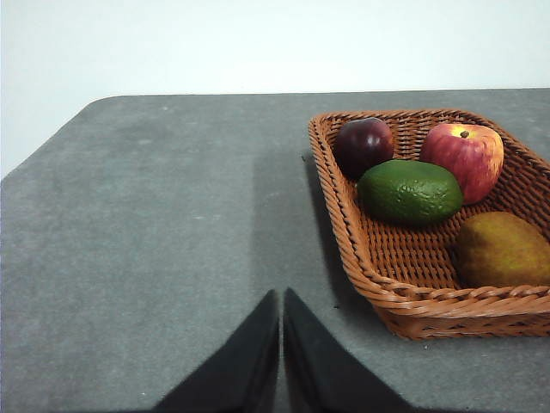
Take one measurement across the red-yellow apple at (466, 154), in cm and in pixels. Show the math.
Real span ~ 7.1 cm
Endpoints: (437, 125), (495, 183)
Span in pixels = sqrt((495 - 437)**2 + (183 - 125)**2) = 82 px
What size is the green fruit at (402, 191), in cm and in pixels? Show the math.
Real span ~ 8.5 cm
Endpoints: (357, 185), (462, 199)
Span in pixels = sqrt((462 - 357)**2 + (199 - 185)**2) = 106 px
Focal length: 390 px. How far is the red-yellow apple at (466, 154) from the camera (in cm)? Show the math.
Distance from the camera = focal length * real span / span in pixels = 390 * 7.1 / 82 = 33.8 cm
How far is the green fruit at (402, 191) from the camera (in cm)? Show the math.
Distance from the camera = focal length * real span / span in pixels = 390 * 8.5 / 106 = 31.3 cm
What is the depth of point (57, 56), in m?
0.636
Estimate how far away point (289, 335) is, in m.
0.102
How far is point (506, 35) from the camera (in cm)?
66.7
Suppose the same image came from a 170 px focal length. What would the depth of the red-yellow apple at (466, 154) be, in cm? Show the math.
Distance from the camera = focal length * real span / span in pixels = 170 * 7.1 / 82 = 14.7 cm
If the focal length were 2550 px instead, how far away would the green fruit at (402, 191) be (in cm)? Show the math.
Distance from the camera = focal length * real span / span in pixels = 2550 * 8.5 / 106 = 204.5 cm
